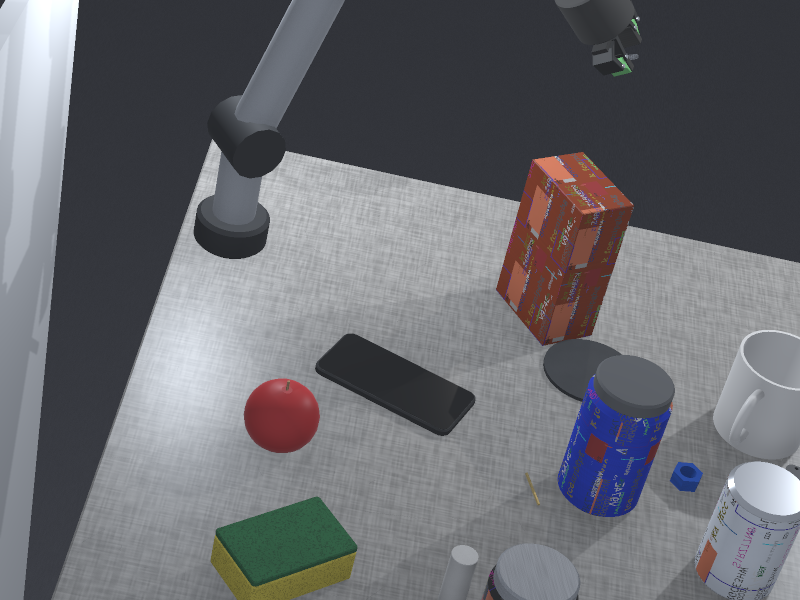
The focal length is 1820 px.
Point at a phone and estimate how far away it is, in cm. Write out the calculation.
Position in the image: (396, 384)
Endpoints: (328, 350), (462, 417)
Apparent size = √((462 − 328)² + (417 − 350)²) = 150 px
Actual size ≈ 14.9 cm
Depth = focal length × actual size ÷ apparent size = 1820 × 14.9 ÷ 150 = 180.8 cm
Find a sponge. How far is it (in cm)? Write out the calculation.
Position in the image: (284, 552)
Endpoints: (220, 574), (347, 533)
Apparent size = √((347 − 220)² + (574 − 533)²) = 133 px
Actual size ≈ 11.2 cm
Depth = focal length × actual size ÷ apparent size = 1820 × 11.2 ÷ 133 = 153.3 cm
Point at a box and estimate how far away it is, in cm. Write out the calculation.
Position in the image: (563, 247)
Endpoints: (538, 340), (589, 159)
Apparent size = √((589 − 538)² + (340 − 159)²) = 188 px
Actual size ≈ 19.2 cm
Depth = focal length × actual size ÷ apparent size = 1820 × 19.2 ÷ 188 = 185.9 cm
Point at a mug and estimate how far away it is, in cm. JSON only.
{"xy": [760, 402], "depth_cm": 175.0}
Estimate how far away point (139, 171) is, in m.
3.480
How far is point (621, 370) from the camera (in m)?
1.626
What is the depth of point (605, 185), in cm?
180.6
